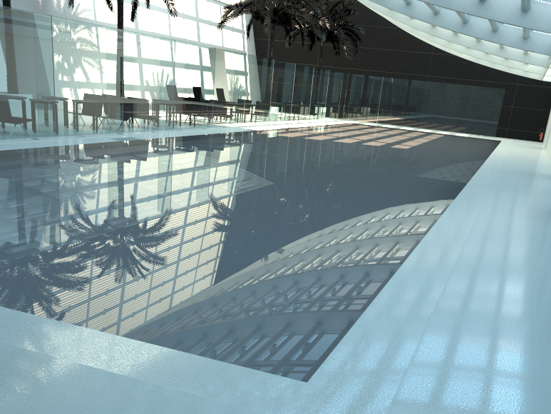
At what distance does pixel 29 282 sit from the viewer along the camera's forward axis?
209 inches

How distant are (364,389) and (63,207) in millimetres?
5749

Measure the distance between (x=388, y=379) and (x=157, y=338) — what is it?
5.39ft

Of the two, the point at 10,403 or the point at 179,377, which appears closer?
the point at 10,403

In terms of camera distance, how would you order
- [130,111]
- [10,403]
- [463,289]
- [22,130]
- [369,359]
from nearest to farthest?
[10,403] → [369,359] → [463,289] → [22,130] → [130,111]

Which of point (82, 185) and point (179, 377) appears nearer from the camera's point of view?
point (179, 377)

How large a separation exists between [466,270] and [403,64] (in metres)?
35.0

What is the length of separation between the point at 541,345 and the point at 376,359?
1.47 meters

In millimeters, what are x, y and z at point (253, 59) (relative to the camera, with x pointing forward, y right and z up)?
(26568, -870, 5709)

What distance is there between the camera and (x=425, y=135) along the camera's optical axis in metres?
33.8

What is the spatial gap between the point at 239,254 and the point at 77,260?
5.59 feet

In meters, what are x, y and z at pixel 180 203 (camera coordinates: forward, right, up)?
(9.39, -1.39, 0.05)

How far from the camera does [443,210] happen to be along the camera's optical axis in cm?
1103

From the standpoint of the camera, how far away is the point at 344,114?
1600 inches

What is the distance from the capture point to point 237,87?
25507mm

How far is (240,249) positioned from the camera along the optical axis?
706 cm

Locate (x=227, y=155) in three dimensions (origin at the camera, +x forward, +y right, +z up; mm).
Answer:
(16034, -1180, 1237)

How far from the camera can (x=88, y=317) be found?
4.63 metres

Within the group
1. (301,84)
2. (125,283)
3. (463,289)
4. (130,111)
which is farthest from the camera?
(301,84)

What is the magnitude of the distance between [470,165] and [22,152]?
13026 mm

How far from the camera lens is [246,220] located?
8645 millimetres

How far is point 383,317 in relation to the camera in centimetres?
521
